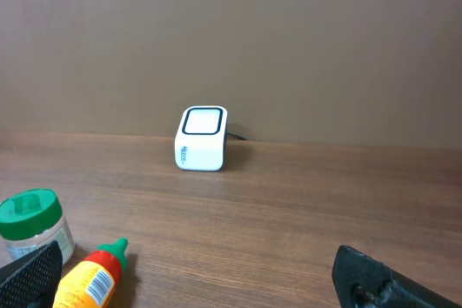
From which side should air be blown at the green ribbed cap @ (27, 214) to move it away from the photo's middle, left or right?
Right

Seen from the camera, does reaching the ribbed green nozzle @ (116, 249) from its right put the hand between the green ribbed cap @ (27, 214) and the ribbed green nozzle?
No

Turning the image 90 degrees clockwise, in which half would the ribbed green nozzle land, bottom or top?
Top

